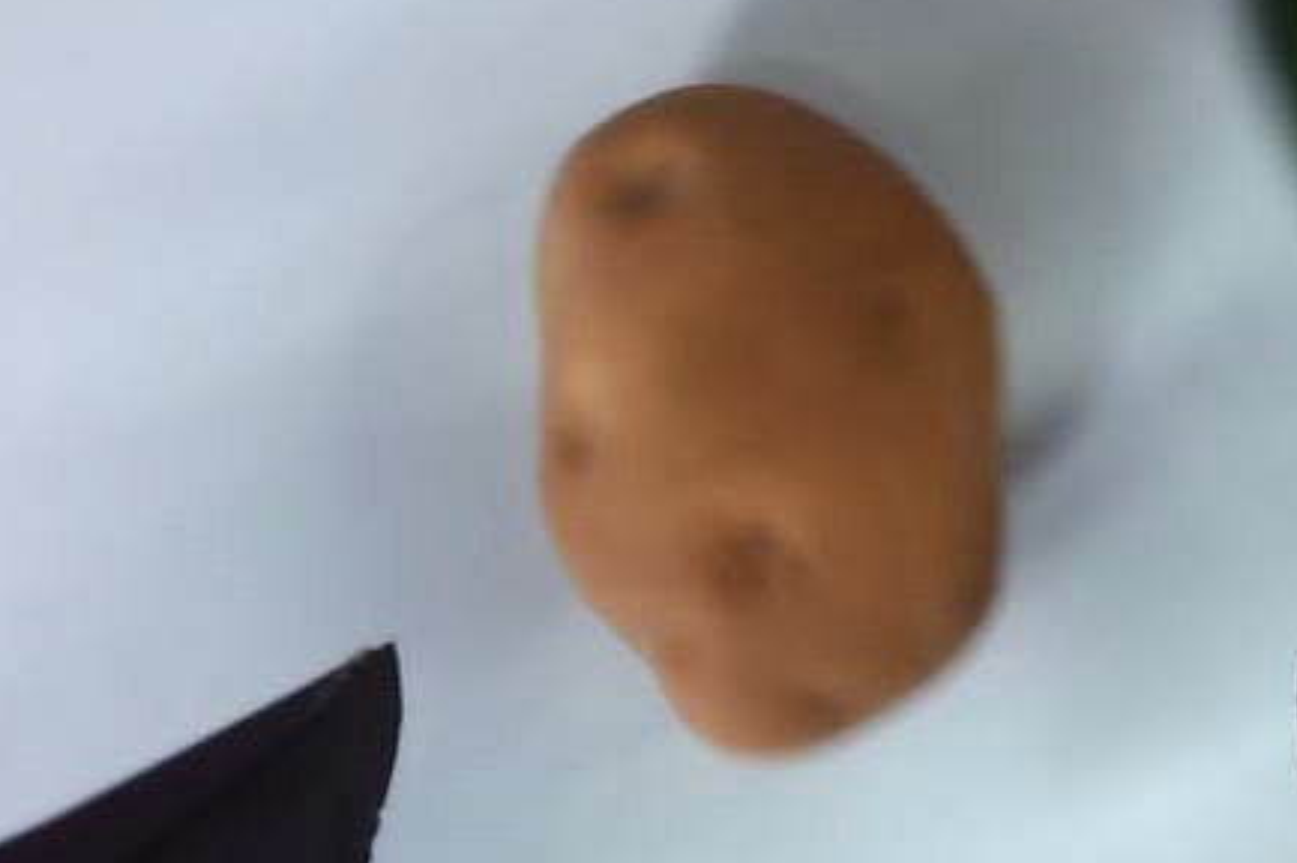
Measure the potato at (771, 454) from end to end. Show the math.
Real size ≈ 8.4 cm
Edges: (765, 93), (776, 749)
Apparent size = sqrt((776 - 765)^2 + (749 - 93)^2) = 656 px
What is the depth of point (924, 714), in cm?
23.5
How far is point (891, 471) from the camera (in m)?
0.160
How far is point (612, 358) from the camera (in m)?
0.158
